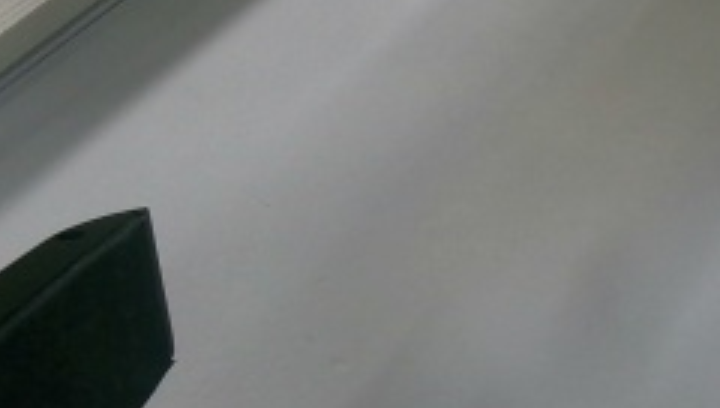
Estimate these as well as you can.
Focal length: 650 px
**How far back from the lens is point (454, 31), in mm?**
~202 millimetres

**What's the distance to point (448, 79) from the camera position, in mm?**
~192 millimetres

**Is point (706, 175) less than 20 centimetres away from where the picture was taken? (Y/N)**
Y

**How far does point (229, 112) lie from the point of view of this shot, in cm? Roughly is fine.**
~20 centimetres

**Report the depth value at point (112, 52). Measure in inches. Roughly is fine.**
~9 inches

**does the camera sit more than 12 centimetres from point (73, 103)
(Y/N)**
Y

